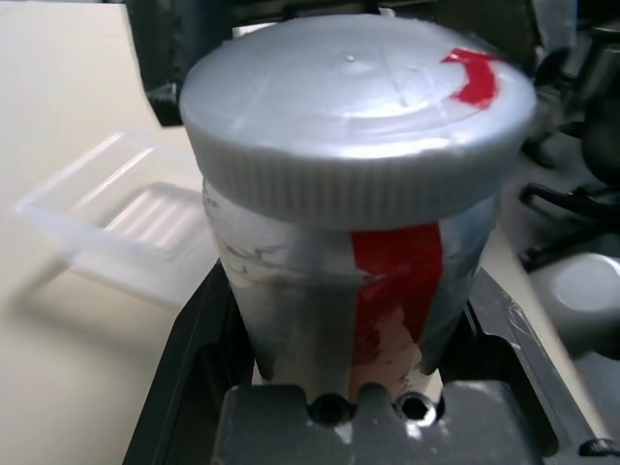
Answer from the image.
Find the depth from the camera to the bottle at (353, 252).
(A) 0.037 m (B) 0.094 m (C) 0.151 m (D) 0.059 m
(D)
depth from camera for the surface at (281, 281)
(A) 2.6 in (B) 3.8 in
(A)
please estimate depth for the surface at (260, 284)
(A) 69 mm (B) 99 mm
(A)
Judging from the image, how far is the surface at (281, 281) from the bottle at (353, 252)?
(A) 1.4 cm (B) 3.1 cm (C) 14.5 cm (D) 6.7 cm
(A)
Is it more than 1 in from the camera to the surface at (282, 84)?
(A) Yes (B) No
(A)
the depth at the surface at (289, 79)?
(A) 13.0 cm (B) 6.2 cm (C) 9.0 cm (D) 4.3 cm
(B)
